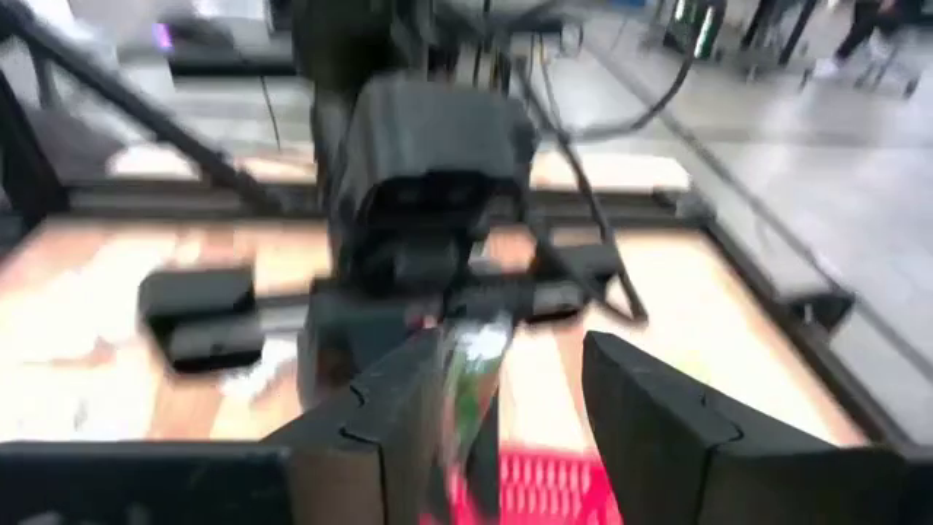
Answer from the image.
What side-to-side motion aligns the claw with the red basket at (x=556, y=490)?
4.1 centimeters to the right.

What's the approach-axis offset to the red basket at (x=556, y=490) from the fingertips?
Approx. 11.7 centimeters.

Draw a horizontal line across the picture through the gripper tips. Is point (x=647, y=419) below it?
Yes.

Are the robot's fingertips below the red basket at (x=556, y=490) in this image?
No.

